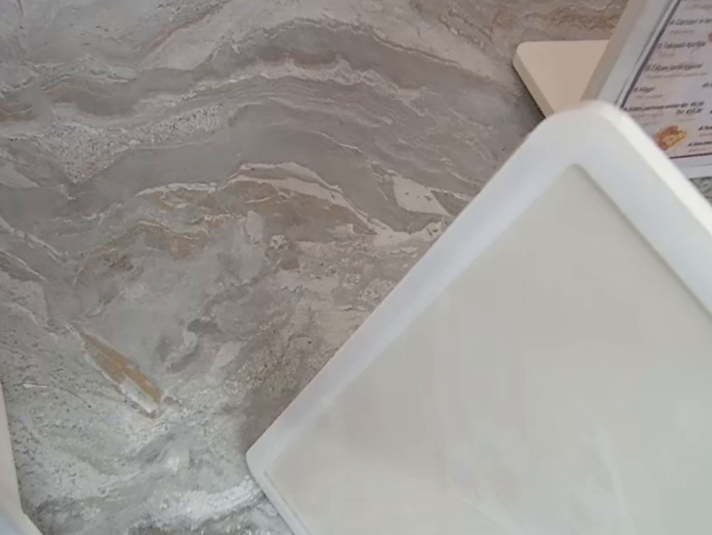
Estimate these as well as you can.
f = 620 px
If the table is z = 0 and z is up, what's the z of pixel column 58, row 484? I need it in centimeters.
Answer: 0.0
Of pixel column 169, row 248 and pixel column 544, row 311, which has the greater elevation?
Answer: pixel column 544, row 311
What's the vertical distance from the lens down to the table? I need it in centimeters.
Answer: 30.0
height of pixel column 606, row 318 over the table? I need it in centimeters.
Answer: 18.7
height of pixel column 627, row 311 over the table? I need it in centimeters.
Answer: 19.2
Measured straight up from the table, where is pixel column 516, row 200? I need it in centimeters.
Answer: 19.0
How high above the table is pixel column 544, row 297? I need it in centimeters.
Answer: 17.9
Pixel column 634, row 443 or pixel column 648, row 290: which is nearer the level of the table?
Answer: pixel column 634, row 443
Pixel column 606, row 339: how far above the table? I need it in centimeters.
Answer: 18.4
